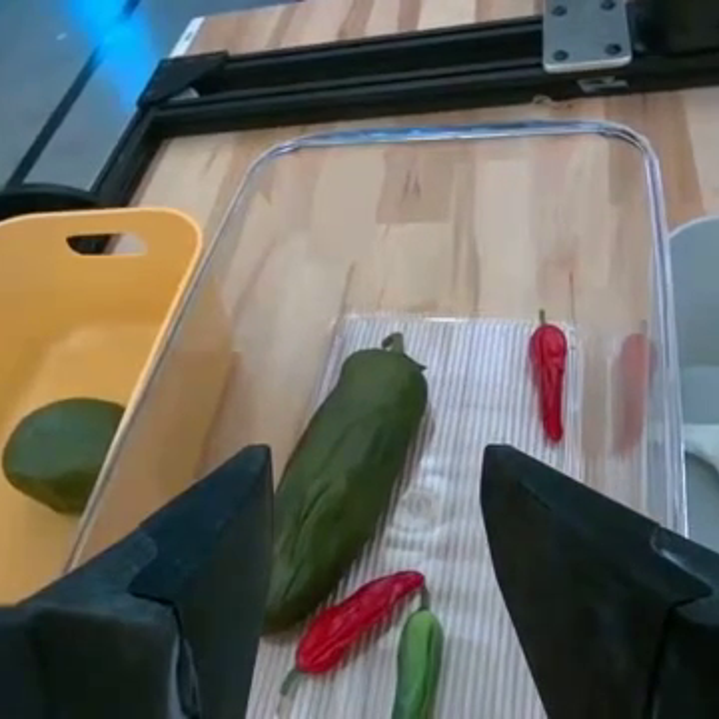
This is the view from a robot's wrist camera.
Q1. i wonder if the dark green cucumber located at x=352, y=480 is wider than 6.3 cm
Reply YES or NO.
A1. NO

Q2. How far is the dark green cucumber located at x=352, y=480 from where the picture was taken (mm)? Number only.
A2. 253

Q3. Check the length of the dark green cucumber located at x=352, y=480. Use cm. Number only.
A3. 12.4

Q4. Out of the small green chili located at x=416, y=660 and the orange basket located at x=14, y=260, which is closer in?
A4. small green chili

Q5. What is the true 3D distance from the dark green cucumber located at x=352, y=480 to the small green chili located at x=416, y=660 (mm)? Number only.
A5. 68

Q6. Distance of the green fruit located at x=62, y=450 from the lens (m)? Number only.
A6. 0.283

